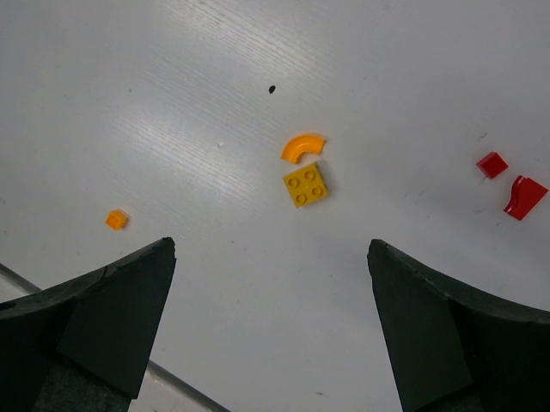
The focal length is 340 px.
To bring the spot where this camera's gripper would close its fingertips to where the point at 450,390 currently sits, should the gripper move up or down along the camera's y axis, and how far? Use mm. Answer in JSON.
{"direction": "down", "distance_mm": 24}

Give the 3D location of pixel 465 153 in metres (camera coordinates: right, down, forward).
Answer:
(0.158, -0.044, 0.288)

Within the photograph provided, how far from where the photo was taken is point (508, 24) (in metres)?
0.261

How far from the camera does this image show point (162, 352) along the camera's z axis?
0.403 m

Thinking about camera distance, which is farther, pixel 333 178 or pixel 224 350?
pixel 224 350

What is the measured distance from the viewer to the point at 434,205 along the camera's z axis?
0.303 meters

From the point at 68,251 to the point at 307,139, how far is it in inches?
12.38

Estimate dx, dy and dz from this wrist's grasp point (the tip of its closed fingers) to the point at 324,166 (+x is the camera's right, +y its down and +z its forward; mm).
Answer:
(45, -53, 166)

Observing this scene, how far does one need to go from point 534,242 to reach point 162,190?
1.169ft

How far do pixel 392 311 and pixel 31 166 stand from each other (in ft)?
1.408

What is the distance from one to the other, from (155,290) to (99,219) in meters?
0.297

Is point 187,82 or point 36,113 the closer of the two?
point 187,82

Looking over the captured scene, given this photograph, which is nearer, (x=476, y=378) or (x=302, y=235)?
(x=476, y=378)

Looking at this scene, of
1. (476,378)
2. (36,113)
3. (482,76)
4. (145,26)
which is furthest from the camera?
(36,113)

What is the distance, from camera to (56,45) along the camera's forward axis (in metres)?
0.344

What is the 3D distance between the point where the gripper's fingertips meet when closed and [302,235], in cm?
18.8

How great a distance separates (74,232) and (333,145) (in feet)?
1.029

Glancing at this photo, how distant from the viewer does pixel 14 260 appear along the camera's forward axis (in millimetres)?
421

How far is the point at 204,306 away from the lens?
37.7cm

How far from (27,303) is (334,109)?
270 millimetres

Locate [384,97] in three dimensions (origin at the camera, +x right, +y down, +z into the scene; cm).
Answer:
(8.9, -9.3, 29.1)

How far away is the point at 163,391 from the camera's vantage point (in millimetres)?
411

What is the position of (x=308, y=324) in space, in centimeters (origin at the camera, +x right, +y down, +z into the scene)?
(2.9, 12.7, 35.5)

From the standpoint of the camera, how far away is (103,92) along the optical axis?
13.55 inches

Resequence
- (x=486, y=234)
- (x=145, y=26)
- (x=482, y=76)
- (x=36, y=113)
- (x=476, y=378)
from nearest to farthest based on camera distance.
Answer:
(x=476, y=378) < (x=482, y=76) < (x=486, y=234) < (x=145, y=26) < (x=36, y=113)

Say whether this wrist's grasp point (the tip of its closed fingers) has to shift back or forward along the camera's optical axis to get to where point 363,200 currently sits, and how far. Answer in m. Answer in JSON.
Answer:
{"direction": "forward", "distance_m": 0.166}

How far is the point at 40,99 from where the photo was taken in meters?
0.361
